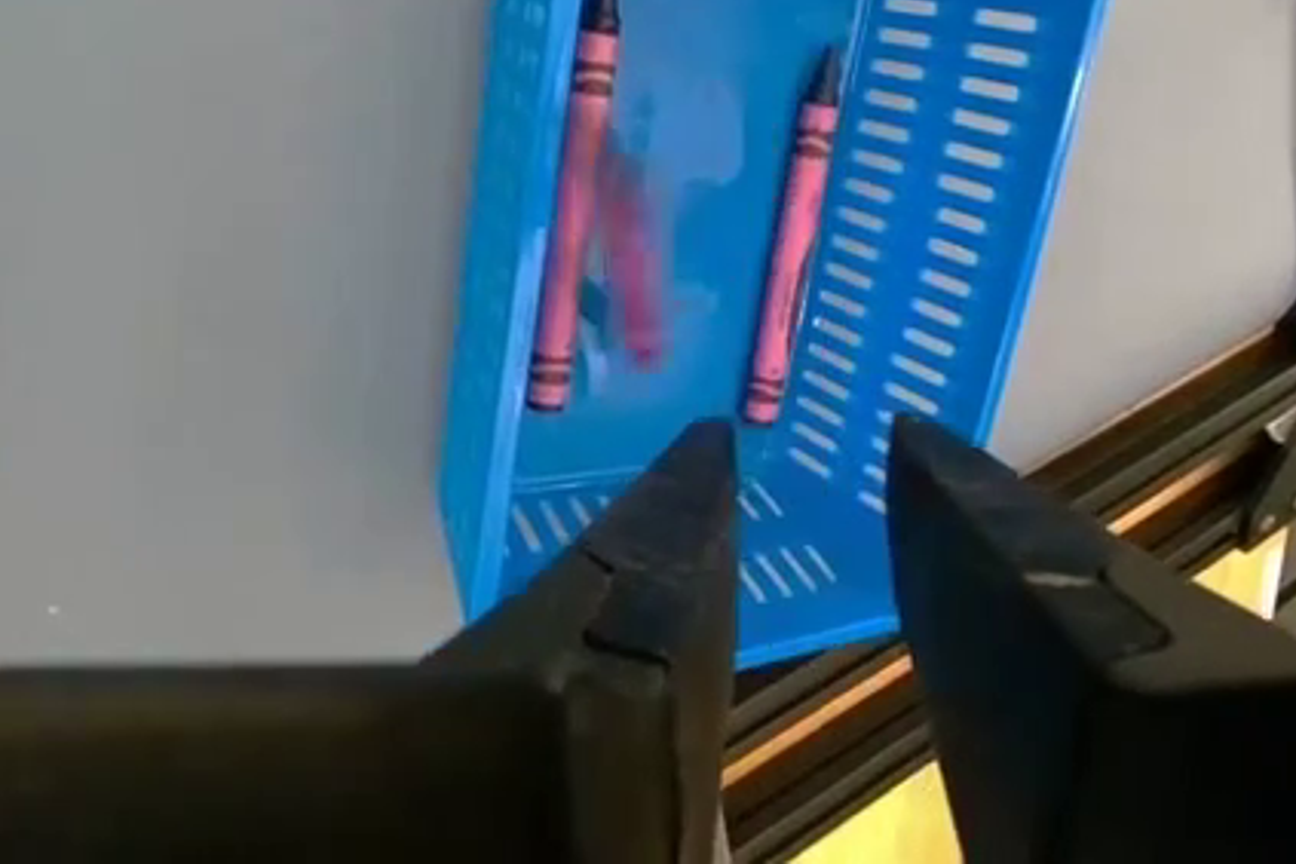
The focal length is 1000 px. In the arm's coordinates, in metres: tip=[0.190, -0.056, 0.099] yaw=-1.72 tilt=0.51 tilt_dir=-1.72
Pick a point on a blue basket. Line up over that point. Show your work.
Blue basket: pixel (758, 222)
Going straight down, the gripper lands at: (508, 229)
Error right in the image ≈ 0.061 m
Error up in the image ≈ -0.007 m
Image right, in the arm's axes = (cos(yaw), sin(yaw)) = (cos(-1.72), sin(-1.72)) = (-0.149, -0.989)
Image up, in the arm's axes = (-sin(yaw), cos(yaw)) = (0.989, -0.149)
Move = error right × image right + error up × image up = 0.061 × (-0.149, -0.989) + (-0.007) × (0.989, -0.149) = (-0.016, -0.059) m
Target = tip + move = (0.190, -0.056) + (-0.016, -0.059) = (0.174, -0.115) m
Length of the move = √((-0.016)² + (-0.059)²) = 0.061 m
Lined up before the move (within 0.02 m)? 0.061 ≥ 0.02, so no
